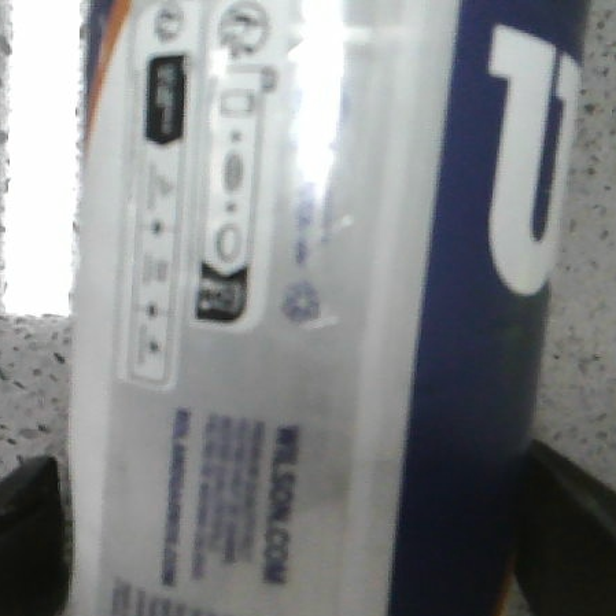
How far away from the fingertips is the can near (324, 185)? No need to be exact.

Around 6 centimetres to the can near (324, 185).

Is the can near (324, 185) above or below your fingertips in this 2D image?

The can near (324, 185) appears above the fingertips in the 2D image.

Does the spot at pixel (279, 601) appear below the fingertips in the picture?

Yes.

